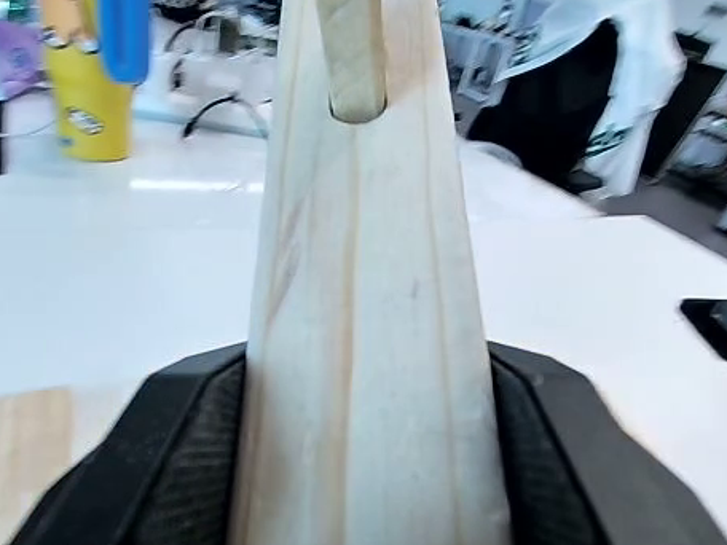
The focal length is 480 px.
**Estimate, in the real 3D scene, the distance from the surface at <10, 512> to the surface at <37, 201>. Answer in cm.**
Approx. 32.7cm

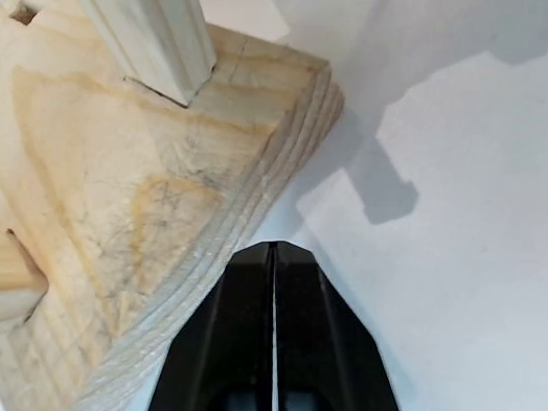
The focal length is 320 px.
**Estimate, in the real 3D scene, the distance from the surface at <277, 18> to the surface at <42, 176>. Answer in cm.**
Approx. 13.3cm

